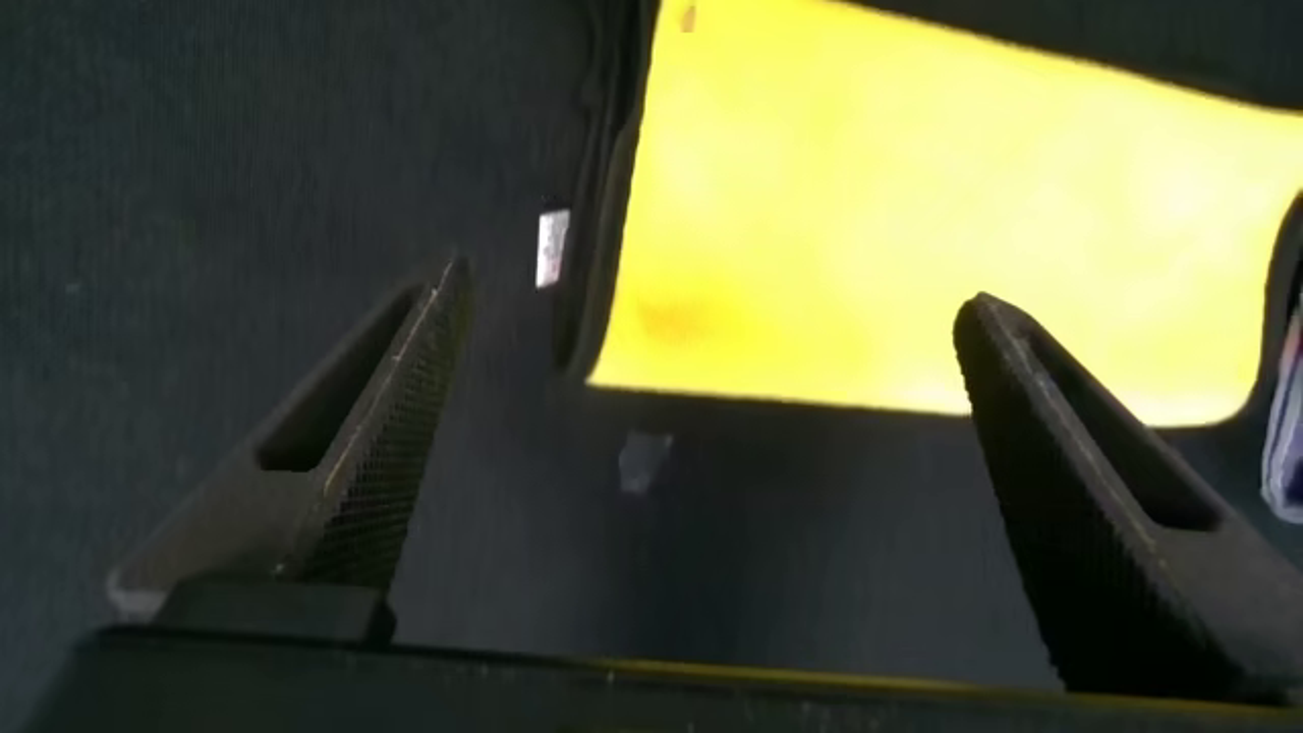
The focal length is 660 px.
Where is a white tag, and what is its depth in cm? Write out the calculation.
Position in the image: (554, 222)
Edge pixels: (543, 287), (556, 210)
Apparent size = √((556 − 543)² + (287 − 210)²) = 78 px
Real size ≈ 2.7 cm
Depth = focal length × real size / apparent size = 660 × 2.7 / 78 = 22.8 cm
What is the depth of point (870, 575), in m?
0.301
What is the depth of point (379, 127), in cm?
21.4
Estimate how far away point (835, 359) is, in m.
0.259
